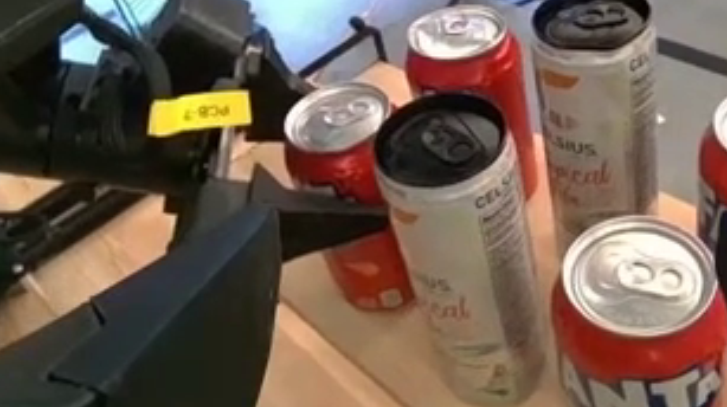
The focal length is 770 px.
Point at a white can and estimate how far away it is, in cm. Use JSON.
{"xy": [444, 150], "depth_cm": 29.8}
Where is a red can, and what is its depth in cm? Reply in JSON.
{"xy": [339, 114], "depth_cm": 38.7}
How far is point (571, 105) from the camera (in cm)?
35.0
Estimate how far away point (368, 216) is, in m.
0.369
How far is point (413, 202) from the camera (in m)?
0.291
